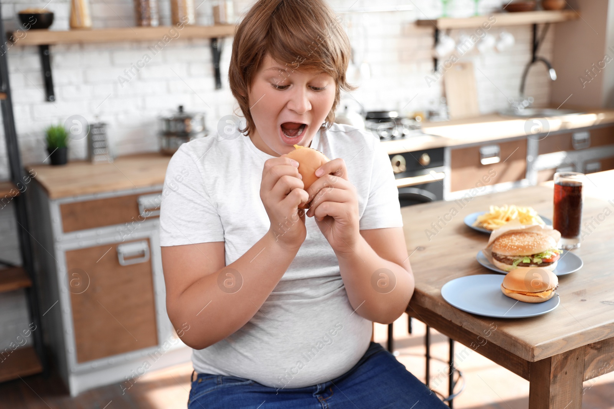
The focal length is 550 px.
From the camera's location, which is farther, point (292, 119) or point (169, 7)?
point (169, 7)

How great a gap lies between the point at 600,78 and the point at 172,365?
3363 mm

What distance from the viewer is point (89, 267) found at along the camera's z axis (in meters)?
2.29

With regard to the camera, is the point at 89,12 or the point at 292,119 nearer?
the point at 292,119

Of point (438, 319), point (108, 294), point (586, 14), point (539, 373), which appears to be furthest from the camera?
point (586, 14)

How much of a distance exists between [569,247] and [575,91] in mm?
3108

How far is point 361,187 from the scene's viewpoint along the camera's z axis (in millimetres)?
1245

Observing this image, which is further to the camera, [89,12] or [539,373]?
[89,12]

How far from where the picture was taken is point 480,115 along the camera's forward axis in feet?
12.7

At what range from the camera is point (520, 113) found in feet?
12.6

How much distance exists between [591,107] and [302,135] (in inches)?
136

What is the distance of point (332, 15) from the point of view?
1.15 meters

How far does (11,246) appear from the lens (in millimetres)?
2672

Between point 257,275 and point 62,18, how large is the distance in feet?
7.16

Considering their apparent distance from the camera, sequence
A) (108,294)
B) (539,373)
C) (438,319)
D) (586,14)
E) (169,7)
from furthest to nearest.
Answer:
1. (586,14)
2. (169,7)
3. (108,294)
4. (438,319)
5. (539,373)

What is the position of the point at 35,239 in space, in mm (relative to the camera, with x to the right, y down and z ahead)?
(-1342, 173, 2699)

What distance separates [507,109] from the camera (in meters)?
3.99

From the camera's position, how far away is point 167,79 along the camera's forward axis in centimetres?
291

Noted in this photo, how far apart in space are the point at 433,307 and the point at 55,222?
1.67 meters

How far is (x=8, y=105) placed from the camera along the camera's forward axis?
229 centimetres

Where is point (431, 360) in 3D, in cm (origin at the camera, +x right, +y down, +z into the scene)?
(57, 72, 251)

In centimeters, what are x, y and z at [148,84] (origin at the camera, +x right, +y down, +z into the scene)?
(-83, -63, 286)

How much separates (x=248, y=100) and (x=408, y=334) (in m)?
1.92
